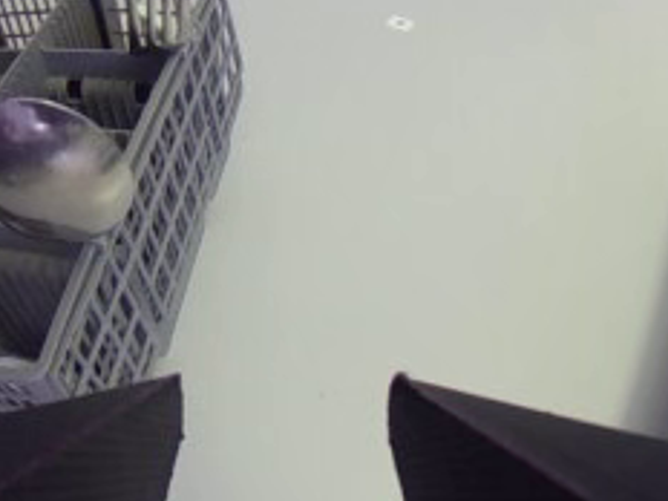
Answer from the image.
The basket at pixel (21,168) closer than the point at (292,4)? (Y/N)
Y

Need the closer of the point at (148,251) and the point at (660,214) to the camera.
The point at (148,251)

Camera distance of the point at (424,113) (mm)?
409 mm

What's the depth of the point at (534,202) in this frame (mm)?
367 mm

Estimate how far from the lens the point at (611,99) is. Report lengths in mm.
425 mm

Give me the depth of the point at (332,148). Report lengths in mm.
390 mm

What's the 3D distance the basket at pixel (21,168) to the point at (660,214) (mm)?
346 mm

